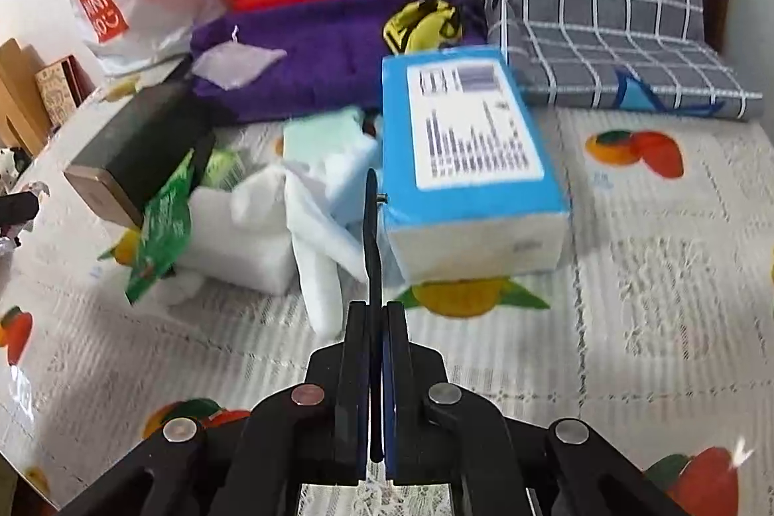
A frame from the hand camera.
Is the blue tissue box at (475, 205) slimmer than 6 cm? No
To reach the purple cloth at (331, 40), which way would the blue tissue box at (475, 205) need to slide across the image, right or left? left
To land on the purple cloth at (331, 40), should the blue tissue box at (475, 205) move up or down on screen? up
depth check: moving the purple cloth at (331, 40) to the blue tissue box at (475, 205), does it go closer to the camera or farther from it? closer
